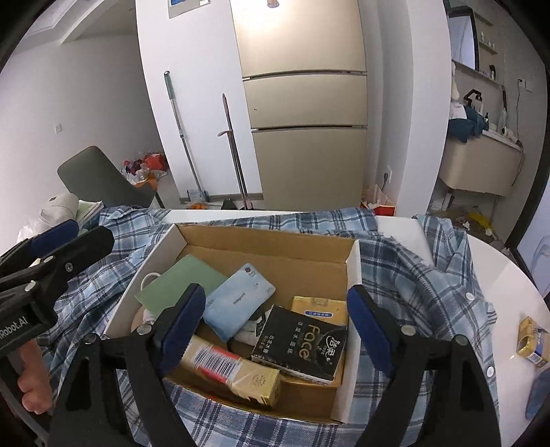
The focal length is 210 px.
farther of point (235, 74) and point (136, 281):
point (235, 74)
farther of point (141, 131) and point (215, 206):
point (141, 131)
farther of point (288, 393) and point (321, 221):
point (321, 221)
